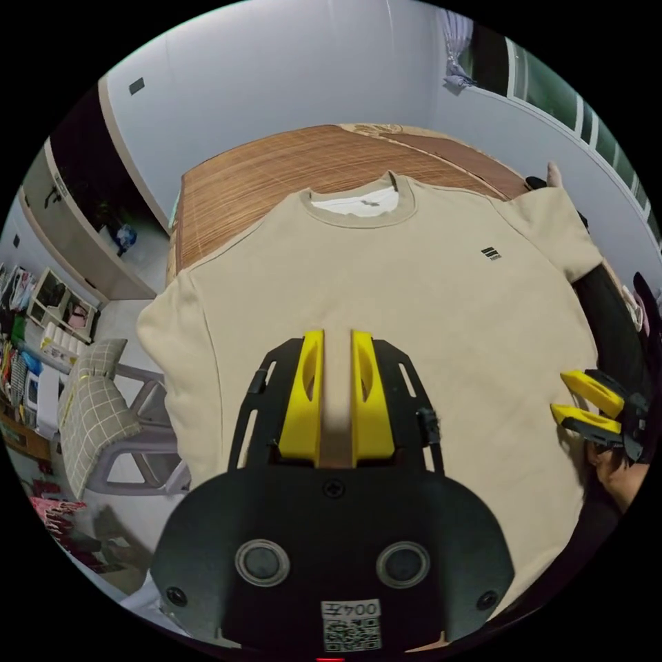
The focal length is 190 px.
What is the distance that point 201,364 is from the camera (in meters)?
0.175

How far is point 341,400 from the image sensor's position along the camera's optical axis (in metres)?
0.164

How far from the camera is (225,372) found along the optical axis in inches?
6.78

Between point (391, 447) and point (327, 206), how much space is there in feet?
1.122

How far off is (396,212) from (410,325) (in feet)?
0.709

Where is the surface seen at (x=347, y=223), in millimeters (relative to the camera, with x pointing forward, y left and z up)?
(264, -17, 171)

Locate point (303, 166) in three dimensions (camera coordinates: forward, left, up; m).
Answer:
(0.420, 0.092, 0.481)

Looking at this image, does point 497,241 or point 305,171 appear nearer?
point 497,241

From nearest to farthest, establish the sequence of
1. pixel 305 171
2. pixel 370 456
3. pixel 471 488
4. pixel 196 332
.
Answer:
1. pixel 370 456
2. pixel 471 488
3. pixel 196 332
4. pixel 305 171

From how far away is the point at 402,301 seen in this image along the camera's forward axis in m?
0.208

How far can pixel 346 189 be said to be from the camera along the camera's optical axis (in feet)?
1.089

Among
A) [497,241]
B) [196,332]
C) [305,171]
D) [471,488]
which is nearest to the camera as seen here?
[471,488]

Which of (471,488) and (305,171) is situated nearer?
(471,488)

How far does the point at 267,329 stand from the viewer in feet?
0.628

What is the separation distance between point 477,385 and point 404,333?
3.87 inches

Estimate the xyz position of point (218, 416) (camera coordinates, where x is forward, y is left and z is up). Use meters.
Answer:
(0.155, 0.111, -0.075)

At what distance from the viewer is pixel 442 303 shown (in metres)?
0.208

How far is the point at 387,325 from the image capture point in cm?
19.5

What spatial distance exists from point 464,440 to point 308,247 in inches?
11.20

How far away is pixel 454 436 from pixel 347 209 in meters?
0.345

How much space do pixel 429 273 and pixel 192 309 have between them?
0.305 m

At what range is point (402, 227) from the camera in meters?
0.264

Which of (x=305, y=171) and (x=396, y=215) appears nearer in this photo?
(x=396, y=215)
